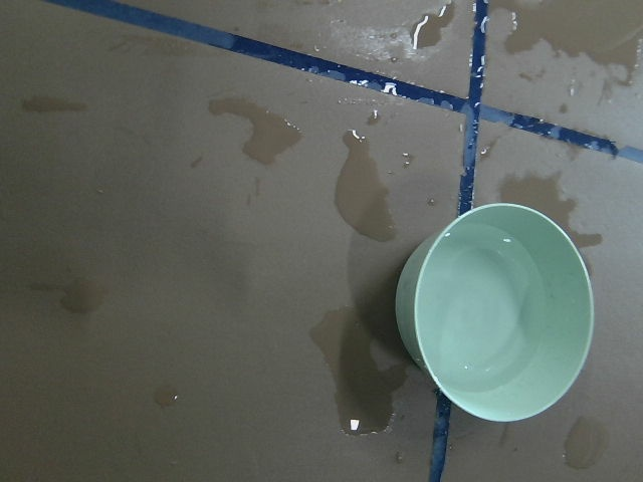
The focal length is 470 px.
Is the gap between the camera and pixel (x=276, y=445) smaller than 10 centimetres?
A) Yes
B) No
B
